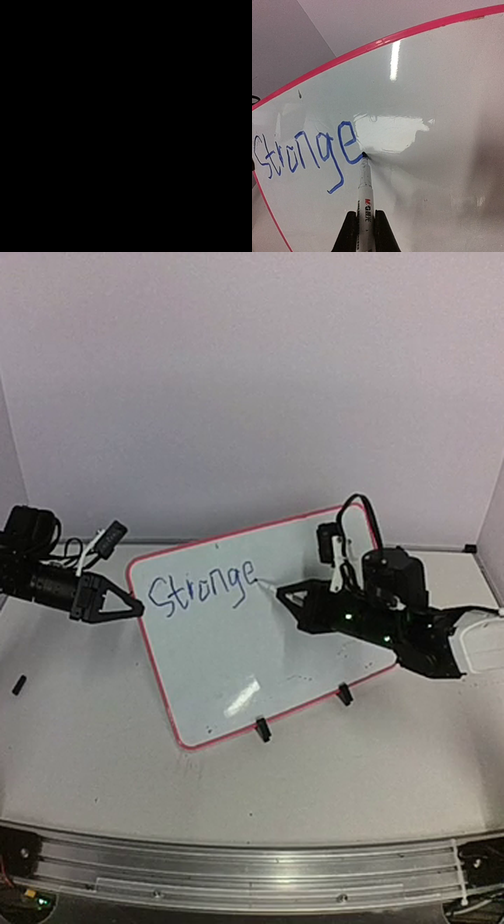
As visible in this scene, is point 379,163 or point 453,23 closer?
point 453,23

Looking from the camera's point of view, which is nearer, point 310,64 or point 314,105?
point 314,105

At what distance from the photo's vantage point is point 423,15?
0.410m

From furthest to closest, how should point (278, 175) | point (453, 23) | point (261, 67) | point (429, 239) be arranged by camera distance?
point (261, 67) → point (278, 175) → point (429, 239) → point (453, 23)

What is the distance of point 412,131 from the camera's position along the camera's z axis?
4.80 inches

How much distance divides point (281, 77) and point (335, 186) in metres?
0.601

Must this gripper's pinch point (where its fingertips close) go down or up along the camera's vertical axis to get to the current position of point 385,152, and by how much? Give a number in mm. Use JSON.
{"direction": "up", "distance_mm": 32}

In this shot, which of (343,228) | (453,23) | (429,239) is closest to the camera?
(343,228)

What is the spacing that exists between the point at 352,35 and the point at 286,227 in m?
0.627

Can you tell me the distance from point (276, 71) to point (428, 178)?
663 mm

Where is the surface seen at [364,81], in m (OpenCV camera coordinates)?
(-0.009, -0.032, 0.128)

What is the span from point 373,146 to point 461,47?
0.307ft

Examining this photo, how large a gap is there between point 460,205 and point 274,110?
0.643 feet

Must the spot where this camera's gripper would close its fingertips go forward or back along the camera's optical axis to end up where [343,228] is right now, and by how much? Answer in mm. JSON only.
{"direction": "back", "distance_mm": 21}

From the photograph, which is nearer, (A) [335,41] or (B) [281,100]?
(B) [281,100]

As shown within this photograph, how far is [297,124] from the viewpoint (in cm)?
16.1

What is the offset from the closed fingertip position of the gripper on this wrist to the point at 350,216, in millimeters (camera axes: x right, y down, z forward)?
(-10, -6, -12)

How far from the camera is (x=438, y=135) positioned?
116 mm

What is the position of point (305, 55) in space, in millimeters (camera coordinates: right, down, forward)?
(-294, -288, 660)

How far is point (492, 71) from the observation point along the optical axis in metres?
0.095

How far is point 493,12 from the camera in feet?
0.279

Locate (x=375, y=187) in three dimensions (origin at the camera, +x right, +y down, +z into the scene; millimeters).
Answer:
(-2, 50, 141)

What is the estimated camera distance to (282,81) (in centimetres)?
60.8

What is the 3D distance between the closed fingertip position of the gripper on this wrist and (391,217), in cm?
5.5

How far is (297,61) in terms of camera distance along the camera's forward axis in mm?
640

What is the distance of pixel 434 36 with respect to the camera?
10.3 centimetres

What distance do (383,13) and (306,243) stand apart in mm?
573
